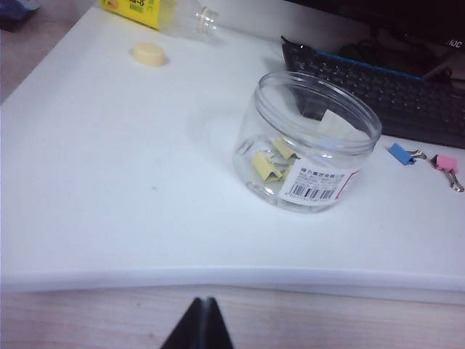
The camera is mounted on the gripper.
Input: What's the forward offset of the small cap seen at (149, 54) from the fingertips along the tool axis?
Output: 31.3 centimetres.
Input: so is the small cap seen at (149, 54) left of the tool tip or what
(Y/N)
Output: Y.
Input: How far sideways must you move the gripper to be aligned with the yellow clip seen at (269, 172)?
Output: 3.0 centimetres right.
Input: With a tolerance of 4 centimetres, is the gripper pointed at the jar seen at (309, 134)? (Y/N)
Output: N.
Input: Using the camera on the wrist, should the hand be nudged up or down to point right at the small cap seen at (149, 54)?
Output: Up.
Input: Along the approach direction, how far is the jar seen at (309, 134) past the fingertips?
Output: 13.6 centimetres.
